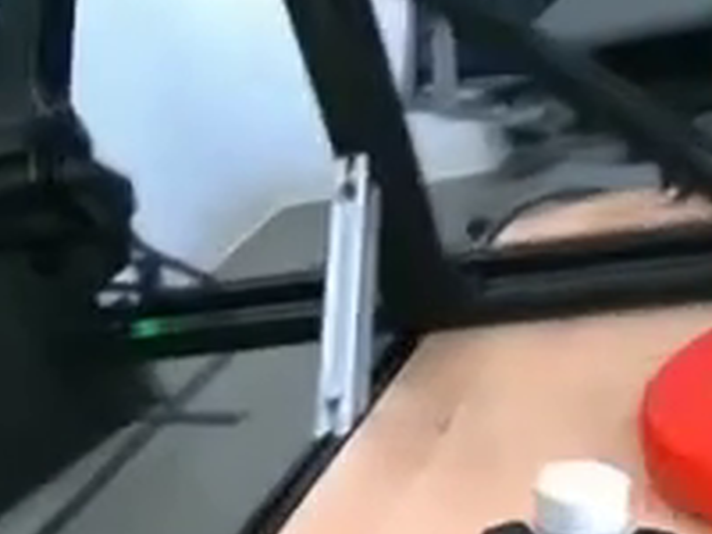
Taking the white-capped marker at (x=578, y=507) as the reference, how far behind it is the point at (x=112, y=62) in depth? Reply in plain English.
Answer: Along the optical axis, the point at (x=112, y=62) is offset behind the white-capped marker at (x=578, y=507) by 3.05m.
Taking the point at (x=432, y=389) as the reference, how far behind it is the point at (x=542, y=233) in depth? Reply in plain English.
Answer: Along the optical axis, the point at (x=542, y=233) is offset behind the point at (x=432, y=389) by 0.15m.
Taking the point at (x=692, y=304) as the reference, how far behind it is the point at (x=101, y=322) in depth? Reply in plain English.
Answer: Along the optical axis, the point at (x=101, y=322) is offset behind the point at (x=692, y=304) by 0.19m.
Estimate the camera's range to the point at (x=307, y=428). Reply in plain English.
Answer: The point at (x=307, y=428) lies at roughly 0.61m from the camera.
